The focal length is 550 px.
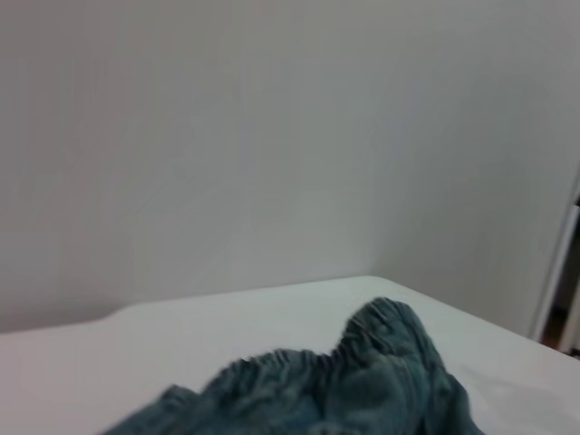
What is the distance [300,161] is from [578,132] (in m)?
0.702

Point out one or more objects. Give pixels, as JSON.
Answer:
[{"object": "shorts", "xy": [362, 385]}]

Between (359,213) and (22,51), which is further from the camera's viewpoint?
(359,213)

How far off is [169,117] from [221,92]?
0.058 meters

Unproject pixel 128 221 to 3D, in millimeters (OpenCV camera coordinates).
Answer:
(-136, 1, 486)

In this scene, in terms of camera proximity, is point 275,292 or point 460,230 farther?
point 460,230

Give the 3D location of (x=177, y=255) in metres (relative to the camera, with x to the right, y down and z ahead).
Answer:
(-0.102, 0.034, 0.530)

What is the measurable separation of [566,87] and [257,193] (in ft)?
2.216

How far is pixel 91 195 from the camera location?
45.6 centimetres

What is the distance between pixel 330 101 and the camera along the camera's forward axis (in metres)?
0.604

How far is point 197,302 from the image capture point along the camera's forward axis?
0.561 metres

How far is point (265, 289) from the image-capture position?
629 millimetres

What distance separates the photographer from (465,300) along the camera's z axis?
0.945 m

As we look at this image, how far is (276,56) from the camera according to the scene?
1.773 ft

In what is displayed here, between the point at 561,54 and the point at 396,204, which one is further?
the point at 561,54

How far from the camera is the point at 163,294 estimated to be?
0.533 m

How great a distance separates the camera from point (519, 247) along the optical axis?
1025 mm

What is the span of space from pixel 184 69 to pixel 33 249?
19.4 cm
